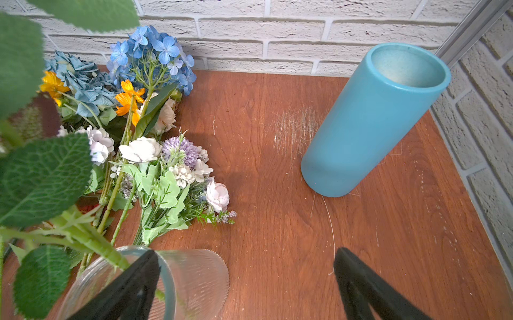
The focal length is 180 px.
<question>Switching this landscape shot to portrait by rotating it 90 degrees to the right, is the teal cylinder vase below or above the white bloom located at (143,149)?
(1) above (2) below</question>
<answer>(2) below</answer>
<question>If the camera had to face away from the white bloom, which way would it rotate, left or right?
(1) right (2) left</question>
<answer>(1) right</answer>
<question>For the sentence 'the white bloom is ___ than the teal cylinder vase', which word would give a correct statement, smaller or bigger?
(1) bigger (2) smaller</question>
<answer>(2) smaller</answer>
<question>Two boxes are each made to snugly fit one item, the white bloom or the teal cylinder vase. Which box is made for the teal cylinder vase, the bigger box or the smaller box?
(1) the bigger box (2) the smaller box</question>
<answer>(1) the bigger box</answer>
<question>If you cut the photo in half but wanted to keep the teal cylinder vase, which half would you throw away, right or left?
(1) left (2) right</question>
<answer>(1) left</answer>
